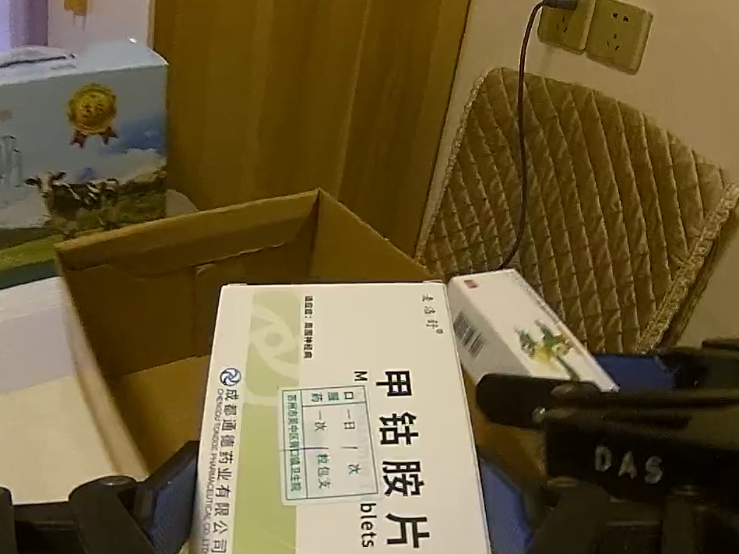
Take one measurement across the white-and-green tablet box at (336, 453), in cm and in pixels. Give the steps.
Real size: about 6.7 cm
Opposite edges: (200, 451), (475, 456)
Size in the image = sqrt((475 - 200)^2 + (456 - 451)^2) = 275 px
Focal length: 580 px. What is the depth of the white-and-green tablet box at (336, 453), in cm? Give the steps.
Distance from the camera = focal length * real size / size in the image = 580 * 6.7 / 275 = 14.1 cm
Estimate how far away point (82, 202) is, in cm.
50.0
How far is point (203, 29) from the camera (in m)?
0.61
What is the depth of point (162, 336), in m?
0.43
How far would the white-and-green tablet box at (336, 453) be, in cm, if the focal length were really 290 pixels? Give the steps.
Distance from the camera = focal length * real size / size in the image = 290 * 6.7 / 275 = 7.1 cm
